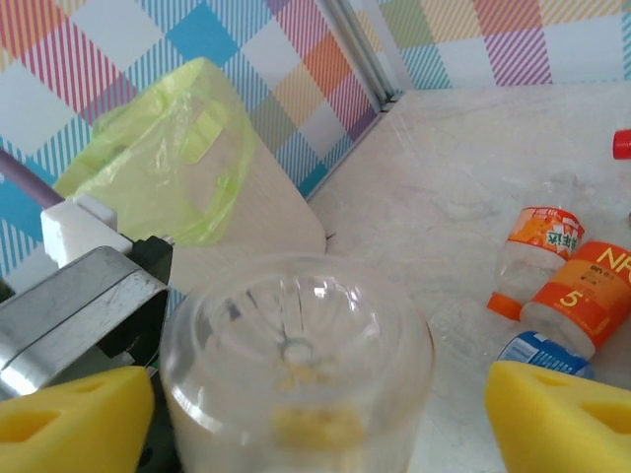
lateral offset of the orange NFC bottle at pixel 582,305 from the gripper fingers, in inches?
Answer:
right: 8.0 inches
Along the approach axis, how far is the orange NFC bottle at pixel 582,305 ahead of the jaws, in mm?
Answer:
~170 millimeters
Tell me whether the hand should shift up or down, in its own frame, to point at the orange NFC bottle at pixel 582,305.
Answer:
down
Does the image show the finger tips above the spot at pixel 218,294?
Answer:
no
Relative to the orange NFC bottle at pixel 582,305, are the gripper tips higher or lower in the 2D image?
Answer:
lower
